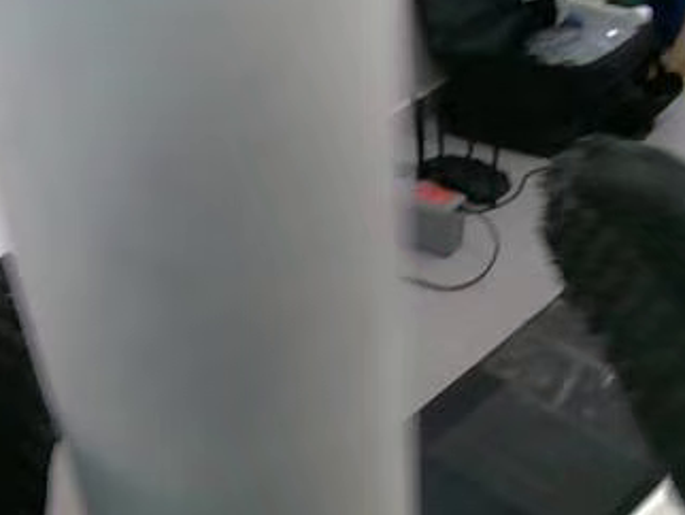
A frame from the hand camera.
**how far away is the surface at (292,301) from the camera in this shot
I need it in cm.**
7.0 cm.

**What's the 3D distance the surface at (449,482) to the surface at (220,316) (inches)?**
9.2 in.

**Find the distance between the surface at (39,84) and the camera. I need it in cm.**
6.0 cm.

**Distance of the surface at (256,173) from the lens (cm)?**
6.4 cm.

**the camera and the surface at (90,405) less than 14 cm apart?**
Yes.

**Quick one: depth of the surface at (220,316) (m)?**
0.068 m.

